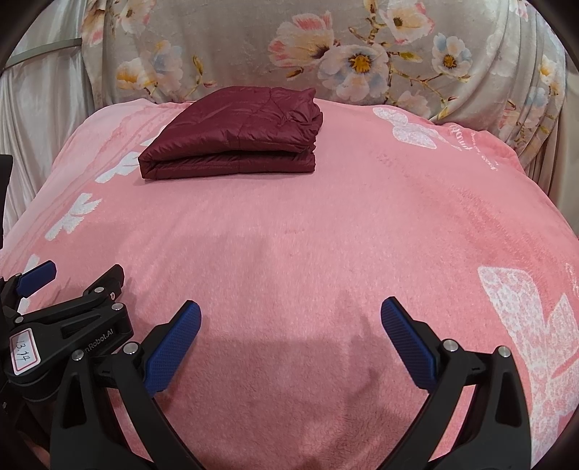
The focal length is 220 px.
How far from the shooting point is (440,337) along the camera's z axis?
118mm

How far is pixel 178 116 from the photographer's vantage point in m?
0.324

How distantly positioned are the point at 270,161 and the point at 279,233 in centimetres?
11.2

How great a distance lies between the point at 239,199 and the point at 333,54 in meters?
0.551

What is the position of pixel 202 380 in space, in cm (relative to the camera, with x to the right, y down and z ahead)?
(-5.1, 8.7, 10.4)

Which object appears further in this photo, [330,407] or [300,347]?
[300,347]

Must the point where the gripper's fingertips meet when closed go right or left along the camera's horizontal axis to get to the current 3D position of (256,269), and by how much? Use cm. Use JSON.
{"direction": "left", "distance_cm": 2.6}

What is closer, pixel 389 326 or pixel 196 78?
pixel 389 326

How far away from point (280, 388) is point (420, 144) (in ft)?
1.632

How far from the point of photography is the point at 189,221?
20.9 cm

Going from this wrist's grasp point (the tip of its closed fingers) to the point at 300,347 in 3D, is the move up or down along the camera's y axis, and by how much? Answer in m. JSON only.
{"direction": "down", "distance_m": 0.033}

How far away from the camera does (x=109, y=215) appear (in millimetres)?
222

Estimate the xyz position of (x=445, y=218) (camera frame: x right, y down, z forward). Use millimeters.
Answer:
(183, -18, 213)

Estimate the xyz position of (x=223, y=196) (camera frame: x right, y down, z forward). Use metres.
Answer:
(-0.073, -0.042, 0.239)

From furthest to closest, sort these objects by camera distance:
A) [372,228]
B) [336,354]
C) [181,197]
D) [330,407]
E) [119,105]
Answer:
[119,105]
[181,197]
[372,228]
[336,354]
[330,407]

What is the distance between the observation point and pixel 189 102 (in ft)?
1.934

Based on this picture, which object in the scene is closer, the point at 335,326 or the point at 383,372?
the point at 383,372

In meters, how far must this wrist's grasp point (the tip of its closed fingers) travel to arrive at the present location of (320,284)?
0.035

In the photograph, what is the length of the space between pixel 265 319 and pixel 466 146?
74.9 cm

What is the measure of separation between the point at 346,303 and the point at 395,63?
2.266 feet

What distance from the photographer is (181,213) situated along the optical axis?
0.721ft

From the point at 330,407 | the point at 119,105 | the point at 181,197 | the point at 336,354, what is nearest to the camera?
the point at 330,407

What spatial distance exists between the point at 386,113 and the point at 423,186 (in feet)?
1.407

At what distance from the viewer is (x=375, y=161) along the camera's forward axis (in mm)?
312

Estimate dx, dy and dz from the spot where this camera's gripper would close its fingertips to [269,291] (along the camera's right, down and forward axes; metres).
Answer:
(-0.014, 0.004, 0.024)

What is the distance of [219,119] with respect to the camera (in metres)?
0.268

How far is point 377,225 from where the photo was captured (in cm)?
20.4
